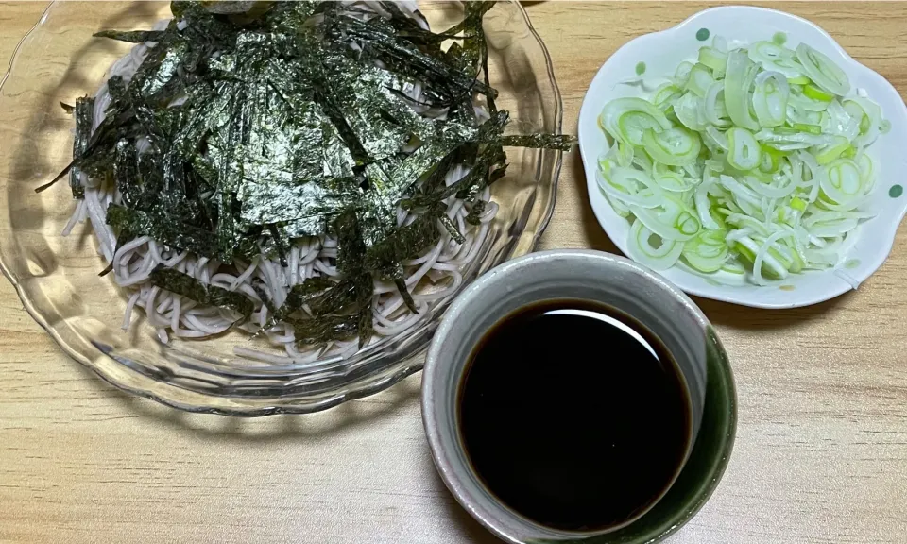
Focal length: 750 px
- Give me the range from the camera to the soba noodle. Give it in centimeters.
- 26.0 cm.
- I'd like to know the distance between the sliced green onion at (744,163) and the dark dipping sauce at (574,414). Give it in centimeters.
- 10.8 cm.
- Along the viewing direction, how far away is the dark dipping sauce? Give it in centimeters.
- 22.1 cm.
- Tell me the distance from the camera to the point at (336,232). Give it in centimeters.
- 25.5 cm.
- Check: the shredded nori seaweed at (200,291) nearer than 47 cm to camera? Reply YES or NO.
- YES.
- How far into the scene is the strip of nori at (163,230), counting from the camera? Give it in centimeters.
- 25.6 cm.
